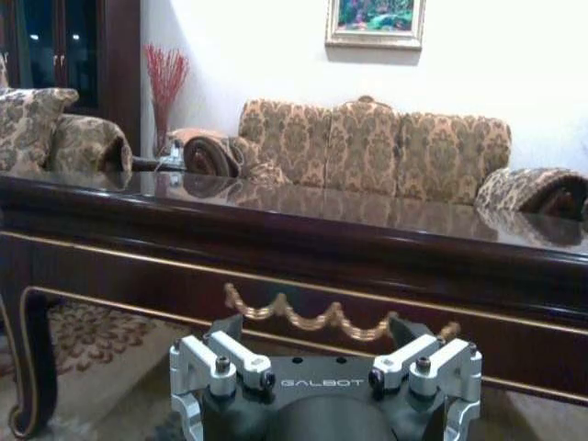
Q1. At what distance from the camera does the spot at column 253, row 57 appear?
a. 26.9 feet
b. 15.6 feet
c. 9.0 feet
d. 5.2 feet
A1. c

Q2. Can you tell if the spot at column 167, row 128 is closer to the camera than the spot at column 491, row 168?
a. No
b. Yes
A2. a

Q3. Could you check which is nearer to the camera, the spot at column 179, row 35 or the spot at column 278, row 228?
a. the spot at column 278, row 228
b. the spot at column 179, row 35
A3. a

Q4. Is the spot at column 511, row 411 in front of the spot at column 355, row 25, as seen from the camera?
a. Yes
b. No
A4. a

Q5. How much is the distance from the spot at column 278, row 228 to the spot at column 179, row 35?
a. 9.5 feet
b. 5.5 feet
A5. a

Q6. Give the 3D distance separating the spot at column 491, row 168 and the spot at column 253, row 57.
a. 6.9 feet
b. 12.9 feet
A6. a

